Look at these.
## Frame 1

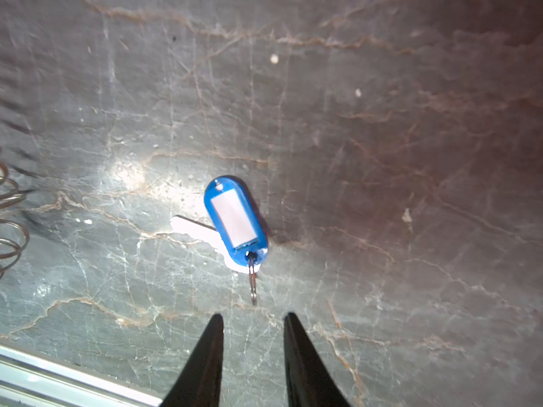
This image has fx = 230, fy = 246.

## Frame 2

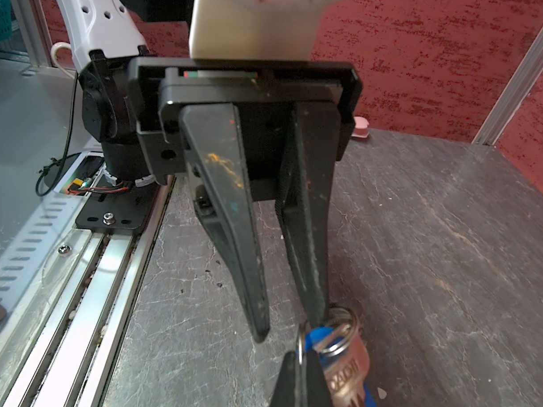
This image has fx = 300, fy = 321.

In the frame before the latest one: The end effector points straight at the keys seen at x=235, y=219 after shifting 0.3in to the left and 1.0in up.
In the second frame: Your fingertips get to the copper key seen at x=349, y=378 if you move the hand 0.7in to the right, 0.4in down and 0.2in forward.
